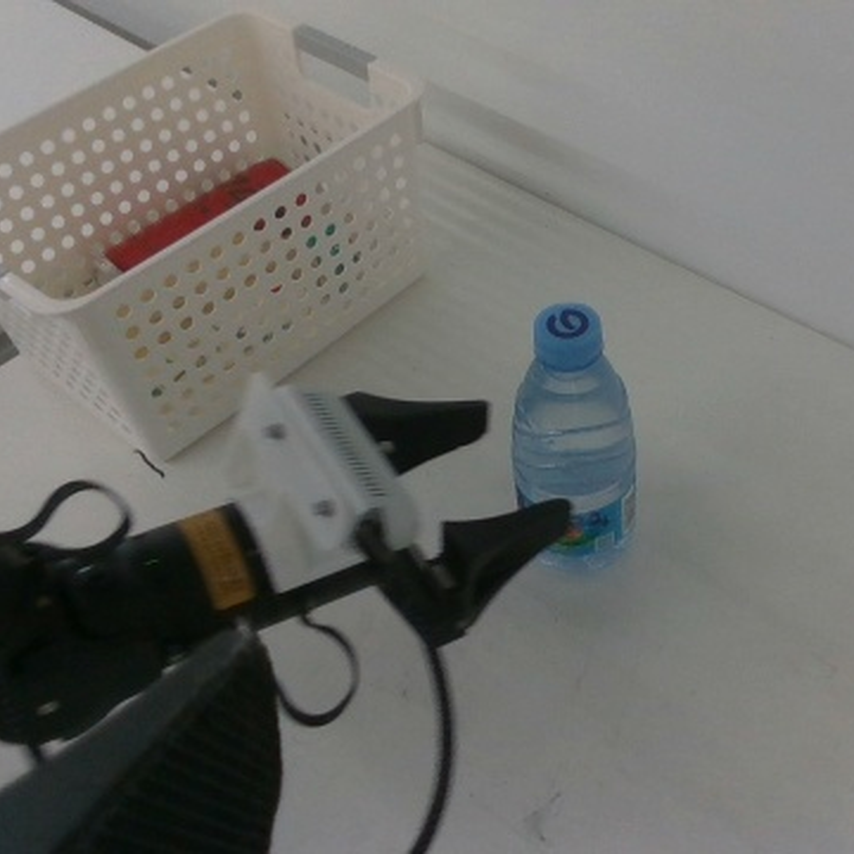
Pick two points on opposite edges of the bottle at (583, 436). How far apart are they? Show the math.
True span ≈ 5.7 cm
Endpoints: (513, 436), (632, 436)
Span in the image = 632 - 513 = 119 px
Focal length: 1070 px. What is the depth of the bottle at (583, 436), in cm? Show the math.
Depth = focal length × true span / span in the image = 1070 × 5.7 / 119 = 51.3 cm
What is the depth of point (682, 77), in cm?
66.3
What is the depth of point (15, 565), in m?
0.376
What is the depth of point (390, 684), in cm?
55.2
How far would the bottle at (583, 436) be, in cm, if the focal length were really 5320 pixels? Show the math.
Depth = focal length × true span / span in the image = 5320 × 5.7 / 119 = 254.8 cm
